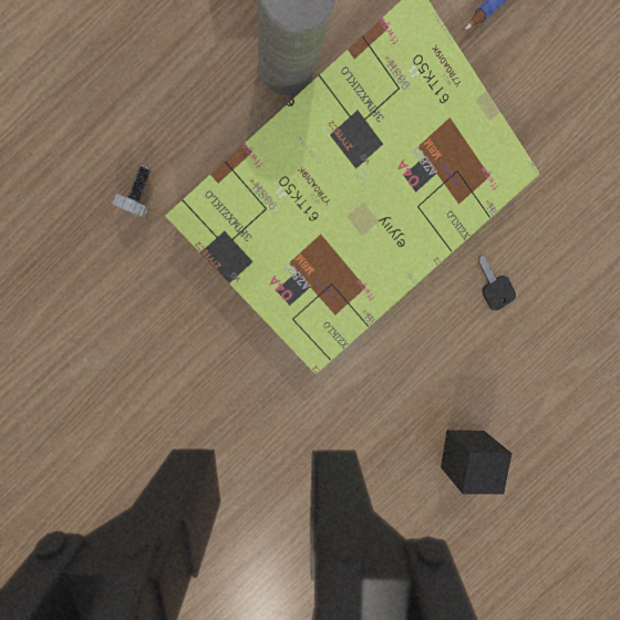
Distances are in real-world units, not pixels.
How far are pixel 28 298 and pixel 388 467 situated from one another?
0.907 ft

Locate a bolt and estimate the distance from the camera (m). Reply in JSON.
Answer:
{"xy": [134, 194], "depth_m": 0.213}

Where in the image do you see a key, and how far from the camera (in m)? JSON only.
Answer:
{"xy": [496, 288], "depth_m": 0.264}

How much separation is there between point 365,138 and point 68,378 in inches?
9.60

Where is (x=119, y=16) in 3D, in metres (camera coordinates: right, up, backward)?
(-0.110, 0.169, -0.207)

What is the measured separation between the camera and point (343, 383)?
10.41 inches

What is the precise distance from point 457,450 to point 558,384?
103 millimetres

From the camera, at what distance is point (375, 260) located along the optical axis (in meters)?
0.230

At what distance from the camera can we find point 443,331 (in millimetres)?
268

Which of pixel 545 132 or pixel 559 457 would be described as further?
pixel 559 457

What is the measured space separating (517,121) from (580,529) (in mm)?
345

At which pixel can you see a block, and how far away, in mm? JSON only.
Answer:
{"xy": [475, 462], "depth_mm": 253}

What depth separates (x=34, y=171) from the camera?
0.215 meters

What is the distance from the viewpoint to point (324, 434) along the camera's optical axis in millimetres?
269

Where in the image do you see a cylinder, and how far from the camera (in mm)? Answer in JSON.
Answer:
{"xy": [290, 41], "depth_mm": 167}

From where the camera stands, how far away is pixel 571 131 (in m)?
0.255

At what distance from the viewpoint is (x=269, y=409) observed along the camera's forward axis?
26.0 cm

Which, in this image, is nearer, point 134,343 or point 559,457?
point 134,343

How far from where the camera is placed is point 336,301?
231 mm

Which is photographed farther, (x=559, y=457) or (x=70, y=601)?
(x=559, y=457)

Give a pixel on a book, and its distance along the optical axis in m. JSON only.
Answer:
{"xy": [358, 185], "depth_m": 0.220}

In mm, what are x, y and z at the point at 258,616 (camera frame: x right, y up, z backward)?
(-41, -245, -289)
